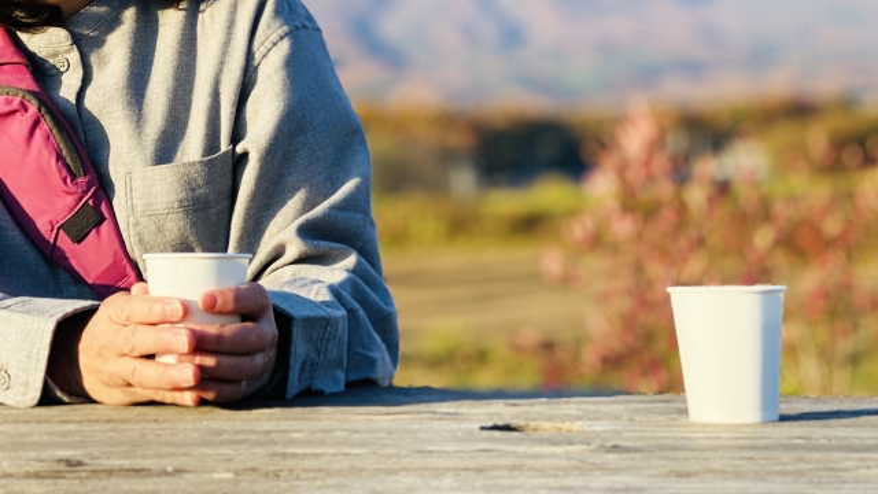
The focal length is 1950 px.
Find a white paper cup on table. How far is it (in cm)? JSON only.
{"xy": [730, 351], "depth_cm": 125.7}
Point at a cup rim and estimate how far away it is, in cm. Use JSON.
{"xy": [729, 288], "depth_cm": 124.5}
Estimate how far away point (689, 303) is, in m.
1.257
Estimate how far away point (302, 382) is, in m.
1.414
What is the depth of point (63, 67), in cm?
154.9
